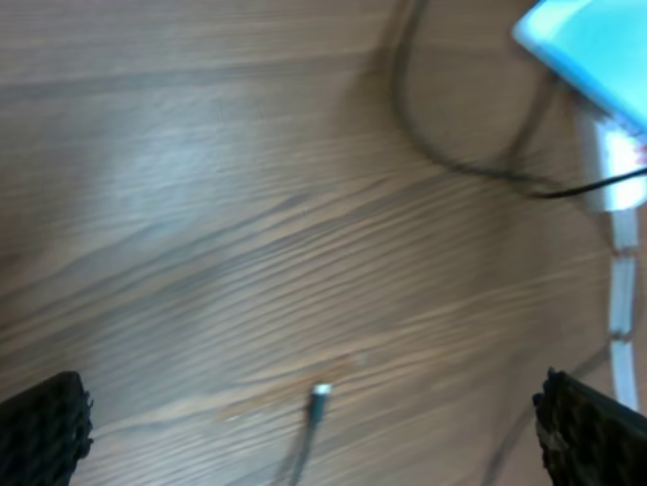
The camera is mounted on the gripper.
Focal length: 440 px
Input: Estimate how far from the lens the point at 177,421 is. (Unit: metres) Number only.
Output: 0.292
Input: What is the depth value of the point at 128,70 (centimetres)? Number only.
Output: 26.3
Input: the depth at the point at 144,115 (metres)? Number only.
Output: 0.269
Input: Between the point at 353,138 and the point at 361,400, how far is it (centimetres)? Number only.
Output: 20.9
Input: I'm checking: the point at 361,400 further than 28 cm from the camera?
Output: yes
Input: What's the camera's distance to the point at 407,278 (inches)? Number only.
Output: 14.6
